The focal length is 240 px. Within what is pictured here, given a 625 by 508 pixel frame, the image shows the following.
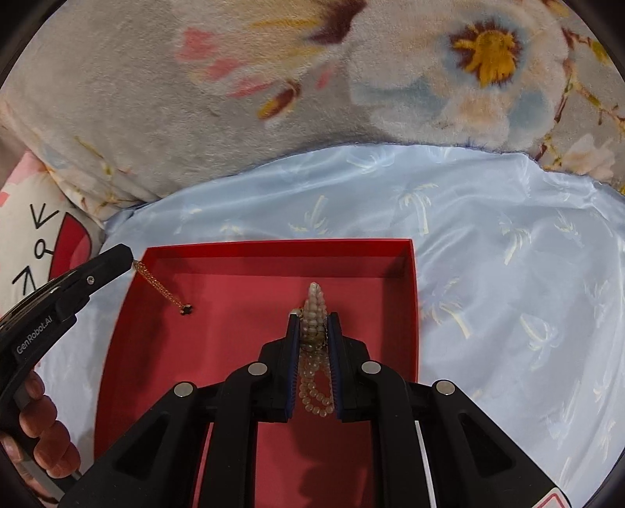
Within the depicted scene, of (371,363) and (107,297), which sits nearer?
(371,363)

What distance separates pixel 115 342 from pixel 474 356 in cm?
29.5

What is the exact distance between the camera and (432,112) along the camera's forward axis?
174mm

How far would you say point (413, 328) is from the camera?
12.0 cm

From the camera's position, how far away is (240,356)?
0.577 feet

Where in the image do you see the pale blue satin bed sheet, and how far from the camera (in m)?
(508, 273), 0.142 m

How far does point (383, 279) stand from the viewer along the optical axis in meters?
0.180

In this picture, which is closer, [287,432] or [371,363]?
[371,363]

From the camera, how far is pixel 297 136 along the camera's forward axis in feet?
0.752

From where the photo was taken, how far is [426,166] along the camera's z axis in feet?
0.672

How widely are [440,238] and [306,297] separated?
11.5cm

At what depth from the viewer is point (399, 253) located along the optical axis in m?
0.152

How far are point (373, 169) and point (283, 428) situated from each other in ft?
0.785

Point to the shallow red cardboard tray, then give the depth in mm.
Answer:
[218, 351], 181 mm

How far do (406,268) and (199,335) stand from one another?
17.9cm

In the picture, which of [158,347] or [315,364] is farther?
[158,347]

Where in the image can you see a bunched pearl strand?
(314, 308)

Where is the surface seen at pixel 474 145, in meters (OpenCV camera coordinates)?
(0.172, -0.125, 0.195)

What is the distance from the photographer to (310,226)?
202 mm

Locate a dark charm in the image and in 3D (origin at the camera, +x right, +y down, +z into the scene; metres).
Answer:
(187, 310), at (-0.123, 0.046, 0.208)

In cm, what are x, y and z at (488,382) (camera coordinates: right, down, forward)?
(12.1, 8.3, 12.0)
